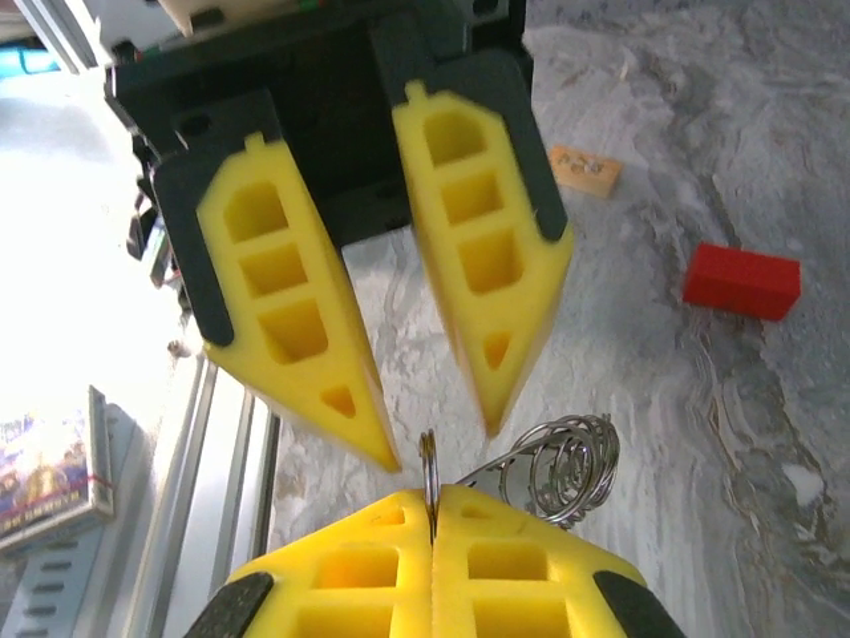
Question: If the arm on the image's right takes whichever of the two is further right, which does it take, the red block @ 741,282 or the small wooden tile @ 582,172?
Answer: The red block

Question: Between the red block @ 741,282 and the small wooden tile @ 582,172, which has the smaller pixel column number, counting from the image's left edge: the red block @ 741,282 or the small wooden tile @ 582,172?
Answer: The small wooden tile

